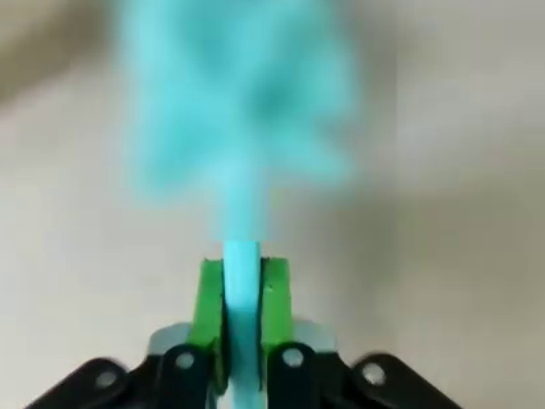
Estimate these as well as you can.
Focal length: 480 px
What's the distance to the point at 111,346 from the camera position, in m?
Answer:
0.276 m
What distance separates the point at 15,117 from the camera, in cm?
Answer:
25.1 cm
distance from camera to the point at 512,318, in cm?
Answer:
20.6 cm
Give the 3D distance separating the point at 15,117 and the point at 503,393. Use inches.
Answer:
12.4 in
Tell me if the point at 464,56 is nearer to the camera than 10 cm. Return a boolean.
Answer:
False
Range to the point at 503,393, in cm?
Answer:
21.8 cm
